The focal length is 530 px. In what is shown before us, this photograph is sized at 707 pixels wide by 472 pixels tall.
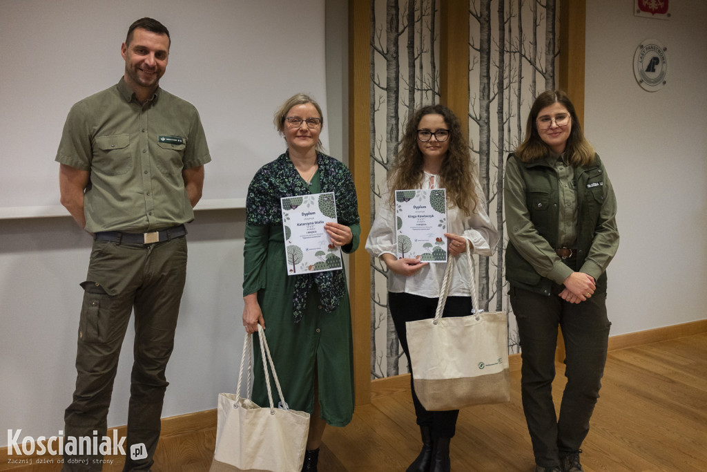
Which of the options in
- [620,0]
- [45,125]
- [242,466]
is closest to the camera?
[242,466]

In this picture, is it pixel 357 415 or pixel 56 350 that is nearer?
pixel 56 350

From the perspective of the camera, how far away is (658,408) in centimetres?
296

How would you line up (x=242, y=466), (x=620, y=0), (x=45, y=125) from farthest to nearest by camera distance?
(x=620, y=0)
(x=45, y=125)
(x=242, y=466)

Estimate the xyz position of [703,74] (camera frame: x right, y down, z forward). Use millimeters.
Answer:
(2747, -1267, 4137)

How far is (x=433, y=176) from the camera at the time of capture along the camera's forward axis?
6.97 ft

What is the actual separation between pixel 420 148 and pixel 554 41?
203 cm

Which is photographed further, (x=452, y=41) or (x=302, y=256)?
(x=452, y=41)

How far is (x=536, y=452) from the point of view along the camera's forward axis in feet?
7.39

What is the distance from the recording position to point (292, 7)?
107 inches

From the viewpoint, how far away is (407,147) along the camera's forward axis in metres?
2.16

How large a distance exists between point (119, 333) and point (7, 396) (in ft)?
2.82

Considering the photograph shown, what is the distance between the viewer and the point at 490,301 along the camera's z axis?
3473 millimetres

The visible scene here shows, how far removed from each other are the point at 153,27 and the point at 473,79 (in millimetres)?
2038

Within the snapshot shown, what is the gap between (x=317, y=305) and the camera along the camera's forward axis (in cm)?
200

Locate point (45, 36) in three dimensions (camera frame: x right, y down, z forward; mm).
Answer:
(-1326, -857, 2275)

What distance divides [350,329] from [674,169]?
3.33 m

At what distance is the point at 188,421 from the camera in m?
2.72

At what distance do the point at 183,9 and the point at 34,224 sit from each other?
3.96ft

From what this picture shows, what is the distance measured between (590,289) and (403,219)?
2.49 ft

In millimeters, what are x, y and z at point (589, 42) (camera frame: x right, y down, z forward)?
(1628, -1335, 3645)

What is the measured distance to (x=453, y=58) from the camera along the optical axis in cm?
312

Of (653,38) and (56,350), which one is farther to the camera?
(653,38)
